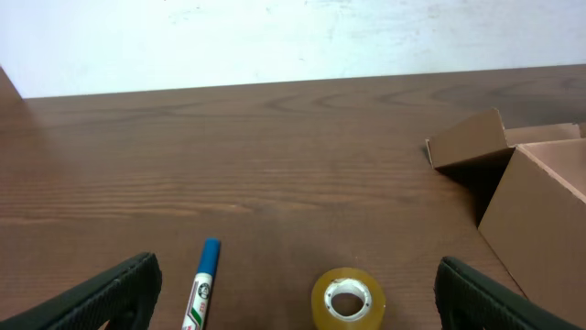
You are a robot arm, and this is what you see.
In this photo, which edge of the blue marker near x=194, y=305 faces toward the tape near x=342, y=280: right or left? right
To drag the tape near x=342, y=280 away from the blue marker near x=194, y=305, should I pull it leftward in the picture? no
